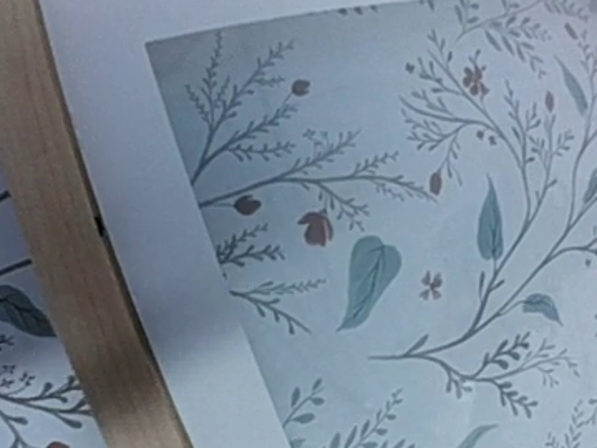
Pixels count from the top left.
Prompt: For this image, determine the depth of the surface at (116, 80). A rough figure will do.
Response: 141mm

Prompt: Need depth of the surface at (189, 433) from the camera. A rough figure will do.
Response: 137mm

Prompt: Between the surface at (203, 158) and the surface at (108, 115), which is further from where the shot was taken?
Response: The surface at (203, 158)

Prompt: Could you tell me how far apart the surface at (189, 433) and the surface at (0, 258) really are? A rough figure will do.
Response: 70mm

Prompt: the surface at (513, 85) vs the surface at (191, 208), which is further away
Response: The surface at (513, 85)

